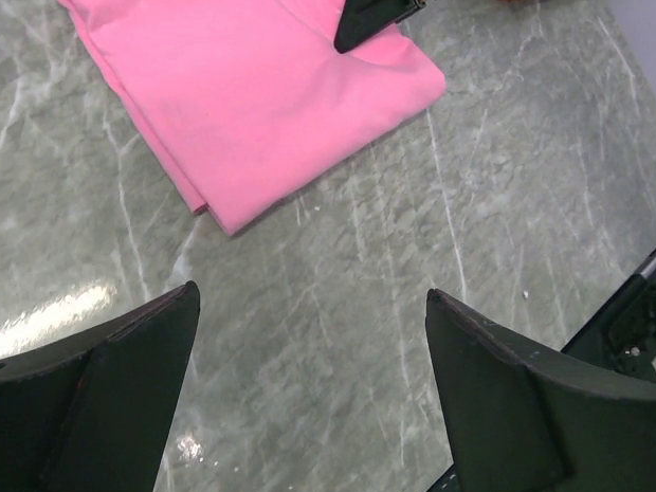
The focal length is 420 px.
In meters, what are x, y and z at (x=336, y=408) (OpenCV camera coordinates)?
(0.007, 0.130, 0.328)

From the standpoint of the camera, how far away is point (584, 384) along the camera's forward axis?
66 mm

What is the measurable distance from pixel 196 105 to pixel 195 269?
12.5 cm

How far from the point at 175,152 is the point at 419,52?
24.8 centimetres

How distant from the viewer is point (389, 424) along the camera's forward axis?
13.55 inches

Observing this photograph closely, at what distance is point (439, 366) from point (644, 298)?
50.4 cm

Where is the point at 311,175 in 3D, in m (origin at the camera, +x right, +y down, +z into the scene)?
(-0.013, -0.057, 0.333)

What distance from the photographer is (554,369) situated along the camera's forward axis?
0.077 m

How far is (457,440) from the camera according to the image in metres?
0.112

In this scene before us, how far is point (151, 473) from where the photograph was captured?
11.2 cm

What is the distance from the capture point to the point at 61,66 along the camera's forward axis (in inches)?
11.57

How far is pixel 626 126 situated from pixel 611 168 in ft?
0.283

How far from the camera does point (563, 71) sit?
1.749 feet

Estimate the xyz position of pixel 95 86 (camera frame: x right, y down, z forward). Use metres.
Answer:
(-0.170, -0.117, 0.301)

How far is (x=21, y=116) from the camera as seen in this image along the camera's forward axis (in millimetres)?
278

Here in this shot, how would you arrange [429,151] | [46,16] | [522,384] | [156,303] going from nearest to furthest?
[522,384]
[156,303]
[46,16]
[429,151]

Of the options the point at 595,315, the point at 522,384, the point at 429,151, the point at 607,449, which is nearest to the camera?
the point at 607,449

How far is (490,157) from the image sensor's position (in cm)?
44.9

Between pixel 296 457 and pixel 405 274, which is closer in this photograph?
pixel 296 457

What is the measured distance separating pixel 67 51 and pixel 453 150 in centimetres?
34.7

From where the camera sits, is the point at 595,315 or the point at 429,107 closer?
the point at 429,107

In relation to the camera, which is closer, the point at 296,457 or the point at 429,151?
the point at 296,457

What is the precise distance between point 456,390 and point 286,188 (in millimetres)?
234
